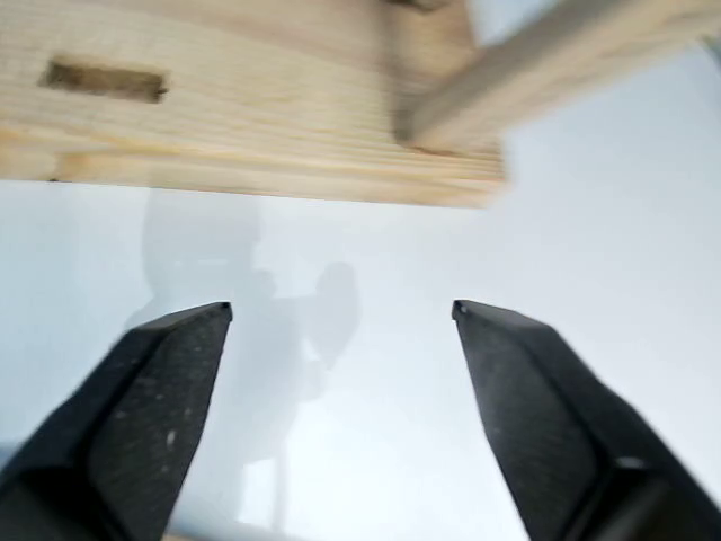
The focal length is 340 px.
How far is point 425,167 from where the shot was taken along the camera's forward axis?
17.6 centimetres

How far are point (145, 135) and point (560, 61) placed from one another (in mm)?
151

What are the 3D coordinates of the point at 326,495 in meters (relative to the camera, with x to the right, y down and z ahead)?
(-0.012, 0.086, 0.143)

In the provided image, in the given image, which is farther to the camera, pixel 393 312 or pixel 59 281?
pixel 393 312

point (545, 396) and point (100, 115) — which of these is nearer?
point (545, 396)

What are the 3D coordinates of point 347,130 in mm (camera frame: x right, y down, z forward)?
(-4, -75, 162)

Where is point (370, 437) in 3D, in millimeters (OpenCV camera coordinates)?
(7, 68, 156)

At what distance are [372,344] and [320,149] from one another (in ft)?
0.310

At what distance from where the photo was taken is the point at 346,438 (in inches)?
6.01

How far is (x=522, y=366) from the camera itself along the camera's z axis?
0.219 ft

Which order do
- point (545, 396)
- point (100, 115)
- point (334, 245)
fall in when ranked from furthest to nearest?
1. point (334, 245)
2. point (100, 115)
3. point (545, 396)

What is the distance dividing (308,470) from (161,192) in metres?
0.136

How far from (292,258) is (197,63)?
8.9 centimetres

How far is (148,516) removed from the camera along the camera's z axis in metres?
0.063

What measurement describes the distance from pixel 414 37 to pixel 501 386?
205 mm

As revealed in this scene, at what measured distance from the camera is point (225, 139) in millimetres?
139

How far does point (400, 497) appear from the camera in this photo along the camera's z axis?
15.3 cm

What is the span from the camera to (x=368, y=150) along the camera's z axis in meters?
0.164

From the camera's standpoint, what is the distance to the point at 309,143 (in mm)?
153

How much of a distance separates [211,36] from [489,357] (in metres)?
0.171

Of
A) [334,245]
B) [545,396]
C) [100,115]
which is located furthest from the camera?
[334,245]

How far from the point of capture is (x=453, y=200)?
0.668ft

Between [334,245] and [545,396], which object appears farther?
[334,245]
